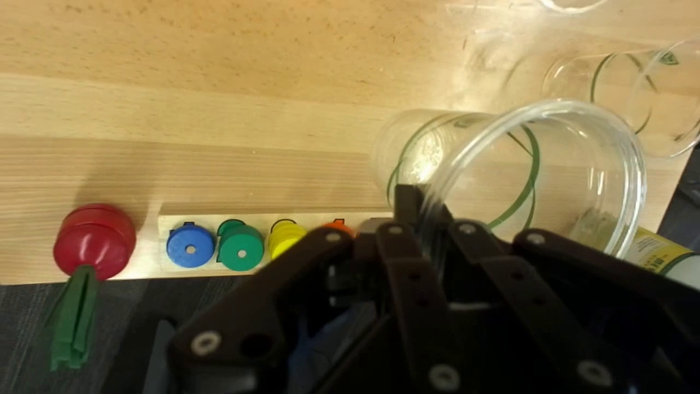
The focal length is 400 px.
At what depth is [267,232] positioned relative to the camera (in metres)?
0.357

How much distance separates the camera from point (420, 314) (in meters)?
0.085

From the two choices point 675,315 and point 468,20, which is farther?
point 468,20

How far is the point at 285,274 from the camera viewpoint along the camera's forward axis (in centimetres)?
10.7

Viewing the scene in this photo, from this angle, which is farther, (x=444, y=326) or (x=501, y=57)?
(x=501, y=57)

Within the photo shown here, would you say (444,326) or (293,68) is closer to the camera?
(444,326)

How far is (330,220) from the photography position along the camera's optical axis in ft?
1.212

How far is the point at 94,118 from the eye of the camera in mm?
297

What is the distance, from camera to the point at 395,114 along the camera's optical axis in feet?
1.183

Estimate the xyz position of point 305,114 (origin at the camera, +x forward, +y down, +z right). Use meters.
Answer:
(0.338, -0.067, -0.041)

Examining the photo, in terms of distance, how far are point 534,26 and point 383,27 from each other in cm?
14.7

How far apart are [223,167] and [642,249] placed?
41.5 cm

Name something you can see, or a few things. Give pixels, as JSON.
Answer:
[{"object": "held cup", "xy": [430, 155]}]

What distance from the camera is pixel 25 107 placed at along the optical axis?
0.282m

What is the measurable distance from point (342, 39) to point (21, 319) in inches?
55.98

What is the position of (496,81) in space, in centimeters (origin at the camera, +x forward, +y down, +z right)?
(37.6, -10.5, 13.5)

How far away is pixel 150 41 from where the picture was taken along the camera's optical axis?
28.8cm

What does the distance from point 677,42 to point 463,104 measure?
25.0cm
